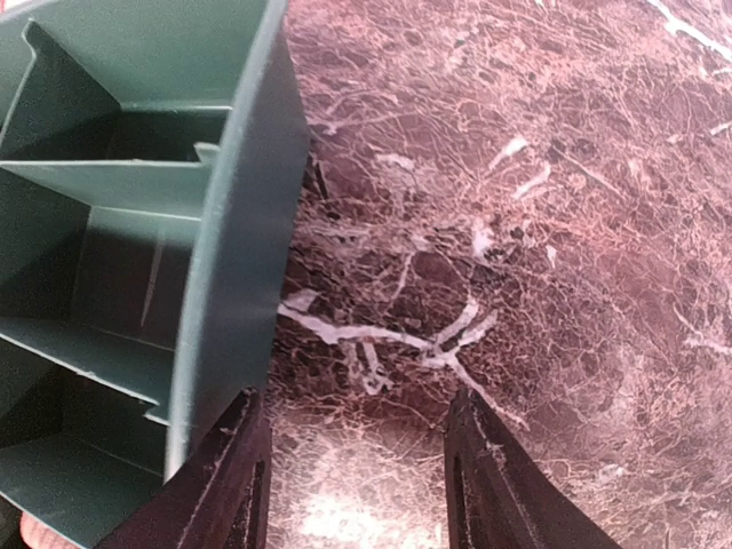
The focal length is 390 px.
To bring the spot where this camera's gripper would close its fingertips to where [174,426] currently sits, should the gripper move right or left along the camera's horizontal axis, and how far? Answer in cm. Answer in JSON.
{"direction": "left", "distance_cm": 3.7}

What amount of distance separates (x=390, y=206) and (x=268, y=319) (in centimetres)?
6.5

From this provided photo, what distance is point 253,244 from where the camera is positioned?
3.86 inches

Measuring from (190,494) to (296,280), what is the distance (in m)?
0.111

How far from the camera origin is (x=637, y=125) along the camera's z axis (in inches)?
5.84

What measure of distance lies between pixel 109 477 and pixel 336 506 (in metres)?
0.099

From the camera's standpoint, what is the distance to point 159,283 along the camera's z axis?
15.9cm

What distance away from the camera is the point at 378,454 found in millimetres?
143

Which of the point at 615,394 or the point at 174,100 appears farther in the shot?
the point at 174,100

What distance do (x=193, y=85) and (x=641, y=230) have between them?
0.689ft

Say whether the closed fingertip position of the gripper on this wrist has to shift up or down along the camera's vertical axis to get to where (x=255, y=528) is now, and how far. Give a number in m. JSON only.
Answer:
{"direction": "down", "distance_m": 0.022}

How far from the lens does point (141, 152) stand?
0.166 m

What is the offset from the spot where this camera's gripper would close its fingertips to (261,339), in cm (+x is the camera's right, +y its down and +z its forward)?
(-3.1, -0.9, 4.3)

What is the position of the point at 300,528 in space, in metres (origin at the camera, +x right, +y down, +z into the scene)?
(-0.023, 0.107, 0.141)

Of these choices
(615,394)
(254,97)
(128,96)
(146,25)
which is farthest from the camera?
(128,96)

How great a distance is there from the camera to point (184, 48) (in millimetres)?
124

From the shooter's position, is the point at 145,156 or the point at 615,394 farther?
the point at 145,156

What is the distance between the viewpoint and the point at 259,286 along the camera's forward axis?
11.1 centimetres

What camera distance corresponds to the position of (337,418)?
14.6cm

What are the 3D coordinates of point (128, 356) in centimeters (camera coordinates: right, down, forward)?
(-8.1, 2.9, 12.2)

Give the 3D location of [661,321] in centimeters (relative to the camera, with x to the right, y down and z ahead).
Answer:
(13.7, 2.1, 13.8)

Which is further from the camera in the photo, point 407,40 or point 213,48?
point 407,40

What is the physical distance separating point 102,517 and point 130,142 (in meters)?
0.168

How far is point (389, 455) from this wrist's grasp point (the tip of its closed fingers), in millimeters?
75

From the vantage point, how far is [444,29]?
162 millimetres

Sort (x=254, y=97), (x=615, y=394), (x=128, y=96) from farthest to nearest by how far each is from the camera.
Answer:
(x=128, y=96), (x=615, y=394), (x=254, y=97)

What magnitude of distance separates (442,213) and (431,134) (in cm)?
3.5
